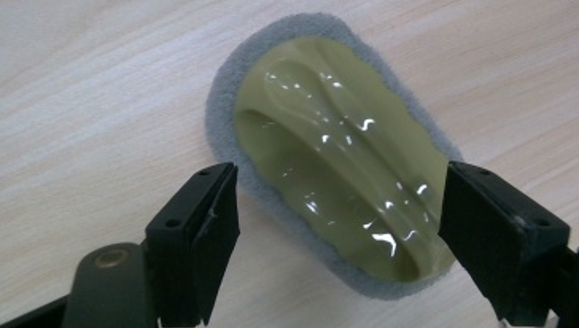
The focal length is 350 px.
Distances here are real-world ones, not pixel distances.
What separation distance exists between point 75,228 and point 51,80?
0.214 ft

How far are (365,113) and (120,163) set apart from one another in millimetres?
111

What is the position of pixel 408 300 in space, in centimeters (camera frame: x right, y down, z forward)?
(6.6, 7.5, 18.8)

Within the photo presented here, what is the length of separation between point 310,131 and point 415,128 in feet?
0.141

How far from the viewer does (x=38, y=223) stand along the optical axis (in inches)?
6.22

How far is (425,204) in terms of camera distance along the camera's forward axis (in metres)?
0.124

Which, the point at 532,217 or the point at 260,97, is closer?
the point at 532,217

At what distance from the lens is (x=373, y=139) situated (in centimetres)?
11.6

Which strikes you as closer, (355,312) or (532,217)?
(532,217)

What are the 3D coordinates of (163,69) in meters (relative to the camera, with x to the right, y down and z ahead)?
(-0.055, -0.042, 0.154)

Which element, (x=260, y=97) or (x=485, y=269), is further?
(x=260, y=97)

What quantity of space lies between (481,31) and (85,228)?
0.701 ft

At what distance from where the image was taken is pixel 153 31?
0.152 metres

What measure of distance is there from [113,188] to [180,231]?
0.109 metres

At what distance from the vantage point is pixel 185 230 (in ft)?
0.228

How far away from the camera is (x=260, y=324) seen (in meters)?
0.178

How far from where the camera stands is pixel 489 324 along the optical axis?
195mm

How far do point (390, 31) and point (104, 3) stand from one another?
0.127m

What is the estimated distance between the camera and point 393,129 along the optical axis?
4.72 inches

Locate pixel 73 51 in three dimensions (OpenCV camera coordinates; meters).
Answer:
(-0.090, -0.047, 0.149)

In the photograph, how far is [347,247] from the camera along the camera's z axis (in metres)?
0.138

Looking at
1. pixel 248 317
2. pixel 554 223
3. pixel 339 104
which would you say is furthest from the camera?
pixel 248 317

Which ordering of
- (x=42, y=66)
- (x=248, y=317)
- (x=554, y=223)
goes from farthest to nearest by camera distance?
(x=248, y=317) > (x=42, y=66) > (x=554, y=223)
